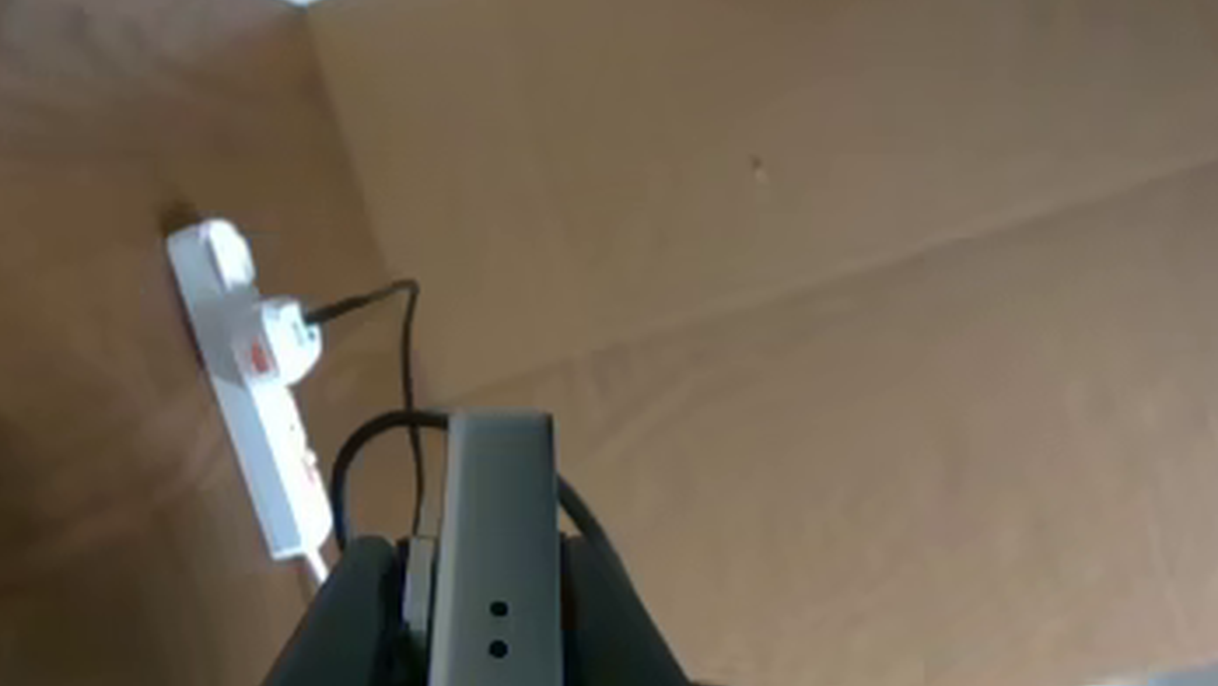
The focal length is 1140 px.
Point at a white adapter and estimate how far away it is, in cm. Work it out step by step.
Pixel: (253, 334)
Opposite edges: (216, 221), (328, 538)
Apparent span = √((328 - 216)² + (538 - 221)²) = 336 px
Physical span ≈ 20.7 cm
Depth = focal length × physical span / apparent span = 1140 × 20.7 / 336 = 70.2 cm
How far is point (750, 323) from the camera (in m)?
1.012
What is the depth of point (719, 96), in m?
1.016
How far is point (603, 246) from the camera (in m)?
1.044
